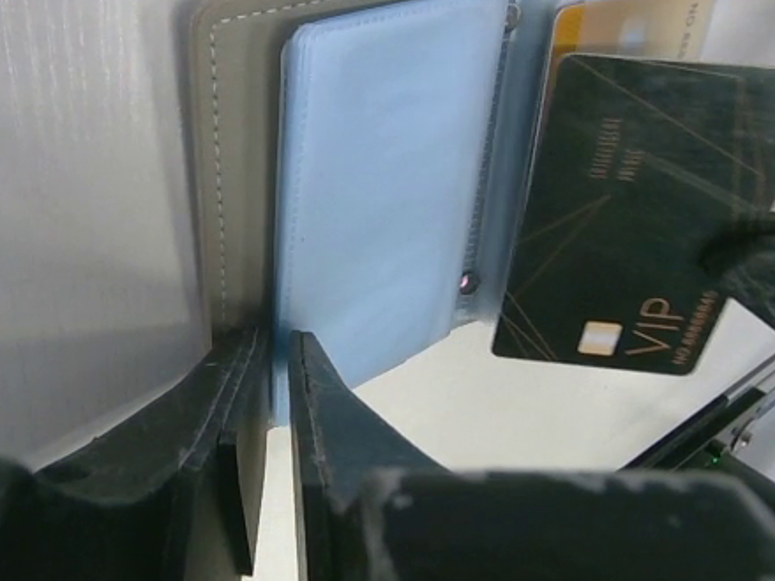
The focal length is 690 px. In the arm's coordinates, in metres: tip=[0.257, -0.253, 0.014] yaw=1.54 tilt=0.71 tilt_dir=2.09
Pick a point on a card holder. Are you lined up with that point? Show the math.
Card holder: at (391, 83)
Where the gripper would land if lowered straight down: (265, 329)
Offset right in the picture ≈ 0.030 m
Offset up in the picture ≈ 0.050 m
Picture right, in the arm's axes = (cos(yaw), sin(yaw)) = (cos(1.54), sin(1.54)) = (0.031, 1.000)
Picture up, in the arm's axes = (-sin(yaw), cos(yaw)) = (-1.000, 0.031)
Move = offset right * picture right + offset up * picture up = 0.030 * (0.031, 1.000) + 0.050 * (-1.000, 0.031) = (-0.049, 0.032) m
Goal = tip + move = (0.257, -0.253) + (-0.049, 0.032) = (0.208, -0.221) m
Distance to move = sqrt((-0.049)^2 + 0.032^2) = 0.059 m
Lined up (within 0.02 m)? 0.059 >= 0.02, so no
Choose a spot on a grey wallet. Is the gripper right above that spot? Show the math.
Grey wallet: at (242, 25)
Where the gripper would land if lowered straight down: (265, 329)
Offset right in the picture ≈ -0.003 m
Offset up in the picture ≈ 0.065 m
Picture right, in the arm's axes = (cos(yaw), sin(yaw)) = (cos(1.54), sin(1.54)) = (0.031, 1.000)
Picture up, in the arm's axes = (-sin(yaw), cos(yaw)) = (-1.000, 0.031)
Move = offset right * picture right + offset up * picture up = -0.003 * (0.031, 1.000) + 0.065 * (-1.000, 0.031) = (-0.065, -0.001) m
Goal = tip + move = (0.257, -0.253) + (-0.065, -0.001) = (0.192, -0.254) m
Distance to move = sqrt((-0.065)^2 + (-0.001)^2) = 0.065 m
Lined up (within 0.02 m)? 0.065 >= 0.02, so no
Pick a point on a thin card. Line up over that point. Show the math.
Thin card: at (659, 150)
Where the gripper would land if lowered straight down: (265, 329)
Offset right in the picture ≈ 0.087 m
Offset up in the picture ≈ 0.033 m
Picture right, in the arm's axes = (cos(yaw), sin(yaw)) = (cos(1.54), sin(1.54)) = (0.031, 1.000)
Picture up, in the arm's axes = (-sin(yaw), cos(yaw)) = (-1.000, 0.031)
Move = offset right * picture right + offset up * picture up = 0.087 * (0.031, 1.000) + 0.033 * (-1.000, 0.031) = (-0.030, 0.088) m
Goal = tip + move = (0.257, -0.253) + (-0.030, 0.088) = (0.227, -0.165) m
Distance to move = sqrt((-0.030)^2 + 0.088^2) = 0.093 m
Lined up to begin with (within 0.02 m)? 0.093 >= 0.02, so no
